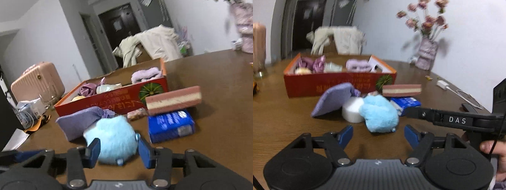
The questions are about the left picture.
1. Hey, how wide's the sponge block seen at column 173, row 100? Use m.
0.034 m
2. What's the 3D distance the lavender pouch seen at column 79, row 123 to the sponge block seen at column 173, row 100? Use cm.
18.6 cm
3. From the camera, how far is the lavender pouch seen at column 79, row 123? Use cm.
27.9 cm
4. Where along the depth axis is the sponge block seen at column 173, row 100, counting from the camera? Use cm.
22.9 cm
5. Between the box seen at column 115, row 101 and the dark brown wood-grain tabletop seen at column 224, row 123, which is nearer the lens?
the dark brown wood-grain tabletop
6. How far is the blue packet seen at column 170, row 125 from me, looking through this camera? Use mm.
210 mm
